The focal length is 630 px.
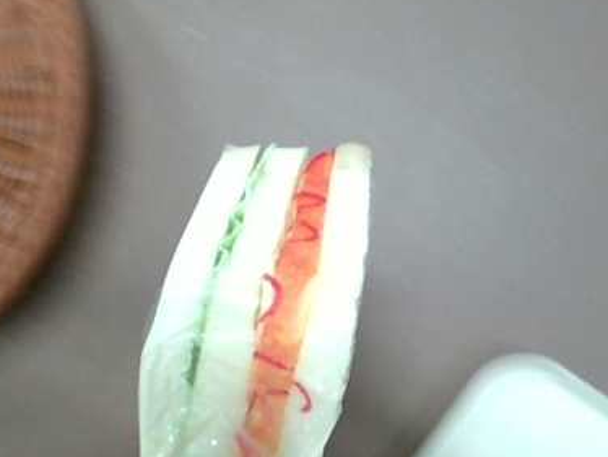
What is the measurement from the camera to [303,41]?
363 mm

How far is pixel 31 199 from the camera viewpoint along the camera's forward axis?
317mm

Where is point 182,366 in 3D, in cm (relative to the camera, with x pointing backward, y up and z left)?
(-13.5, -3.0, 2.7)

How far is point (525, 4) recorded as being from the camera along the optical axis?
0.35 meters

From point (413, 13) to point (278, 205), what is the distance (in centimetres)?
22.9

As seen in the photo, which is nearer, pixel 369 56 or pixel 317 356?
pixel 317 356

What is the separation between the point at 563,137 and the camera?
0.35 meters

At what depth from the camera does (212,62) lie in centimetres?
36.6

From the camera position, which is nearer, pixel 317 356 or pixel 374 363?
pixel 317 356

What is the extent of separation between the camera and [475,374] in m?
0.35

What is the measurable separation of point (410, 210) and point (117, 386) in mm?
199

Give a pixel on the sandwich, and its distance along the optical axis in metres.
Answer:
[264,350], 0.138 metres

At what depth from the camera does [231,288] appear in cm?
14.7

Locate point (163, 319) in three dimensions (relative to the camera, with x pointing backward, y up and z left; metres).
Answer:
(-0.144, -0.021, 0.033)

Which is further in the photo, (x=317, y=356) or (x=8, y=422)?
(x=8, y=422)

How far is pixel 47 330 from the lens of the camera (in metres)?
0.37

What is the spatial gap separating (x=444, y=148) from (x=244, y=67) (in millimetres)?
120

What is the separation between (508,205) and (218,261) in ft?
0.77
